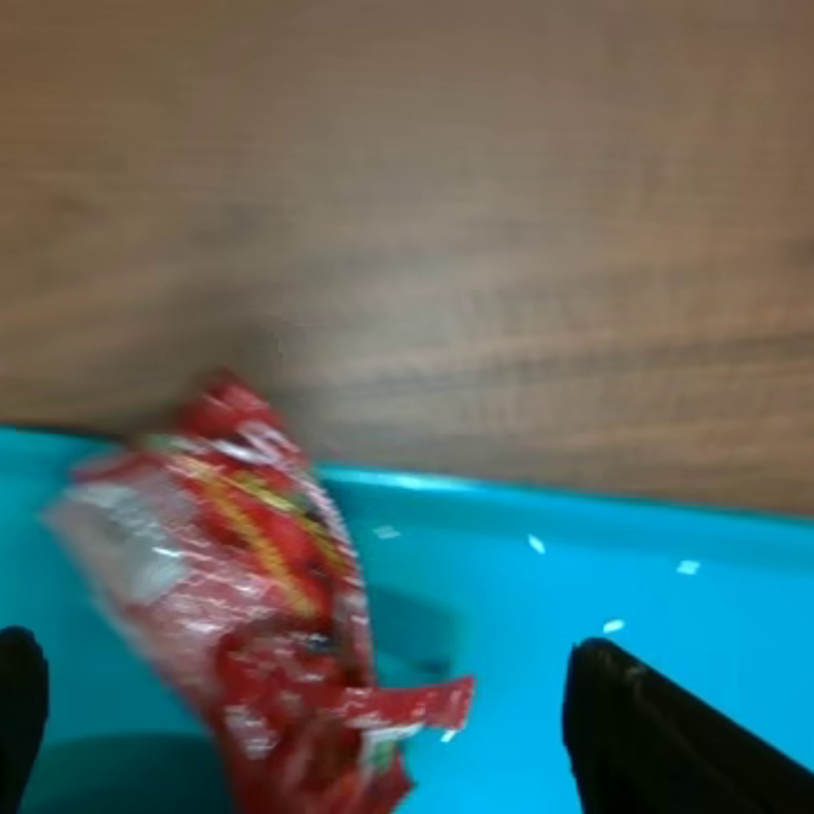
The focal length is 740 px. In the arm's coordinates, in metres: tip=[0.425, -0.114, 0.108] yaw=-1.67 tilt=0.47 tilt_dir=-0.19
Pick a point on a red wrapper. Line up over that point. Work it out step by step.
Red wrapper: pixel (206, 541)
Where the gripper would land: (287, 548)
Error right in the image ~ -0.020 m
Error up in the image ~ 0.002 m
Image right, in the arm's axes = (cos(yaw), sin(yaw)) = (cos(-1.67), sin(-1.67)) = (-0.099, -0.995)
Image up, in the arm's axes = (-sin(yaw), cos(yaw)) = (0.995, -0.099)
Move = error right * image right + error up * image up = -0.020 * (-0.099, -0.995) + 0.002 * (0.995, -0.099) = (0.004, 0.020) m
Goal = tip + move = (0.425, -0.114) + (0.004, 0.020) = (0.429, -0.094) m
Length of the move = sqrt(0.004**2 + 0.020**2) = 0.02040 m
Lined up already (within 0.02 m)? 0.02040 >= 0.02, so no
